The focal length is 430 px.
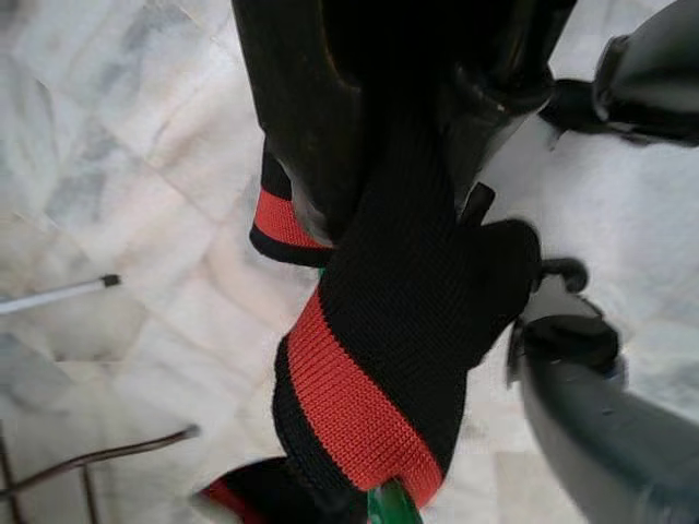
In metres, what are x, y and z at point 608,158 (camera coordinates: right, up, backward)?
(0.400, 0.171, -0.663)

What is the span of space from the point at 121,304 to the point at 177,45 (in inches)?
21.93

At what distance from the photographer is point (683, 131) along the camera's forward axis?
33.0 cm

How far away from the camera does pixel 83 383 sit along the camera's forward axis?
106.0 centimetres

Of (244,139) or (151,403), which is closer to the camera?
(244,139)

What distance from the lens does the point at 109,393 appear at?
3.435 ft

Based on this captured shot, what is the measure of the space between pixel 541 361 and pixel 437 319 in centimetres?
33.7

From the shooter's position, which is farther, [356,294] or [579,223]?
[579,223]

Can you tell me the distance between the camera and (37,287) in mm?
1026

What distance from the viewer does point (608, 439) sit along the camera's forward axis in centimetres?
25.2

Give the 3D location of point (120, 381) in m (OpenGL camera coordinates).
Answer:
(-0.541, -0.265, -1.030)

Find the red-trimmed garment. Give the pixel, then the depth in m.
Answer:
(404, 329), 0.062 m

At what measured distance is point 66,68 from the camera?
0.880 metres

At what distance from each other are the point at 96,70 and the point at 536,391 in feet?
3.182

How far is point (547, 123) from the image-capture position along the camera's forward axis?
2.208ft

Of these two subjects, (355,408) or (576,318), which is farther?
(576,318)

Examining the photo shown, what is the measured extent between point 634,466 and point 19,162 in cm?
119.5

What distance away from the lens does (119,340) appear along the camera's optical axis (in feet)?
3.283
